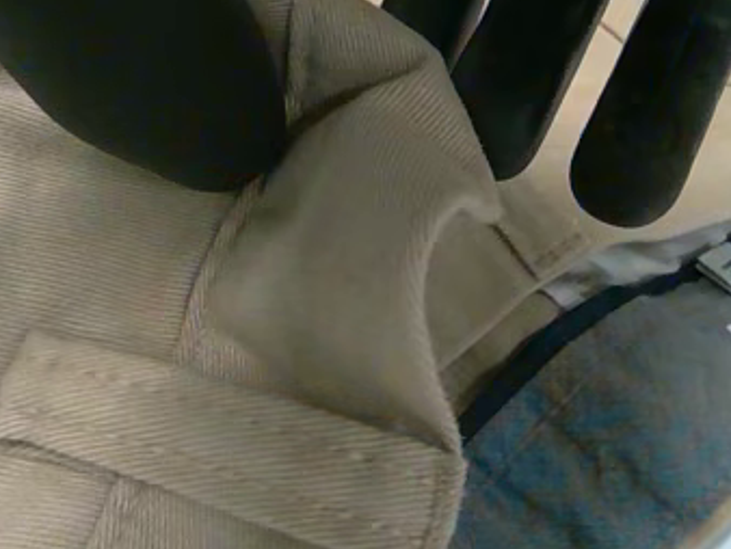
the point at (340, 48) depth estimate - 102 mm
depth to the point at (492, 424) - 166 mm
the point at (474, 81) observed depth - 129 mm
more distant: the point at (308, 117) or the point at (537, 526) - the point at (537, 526)
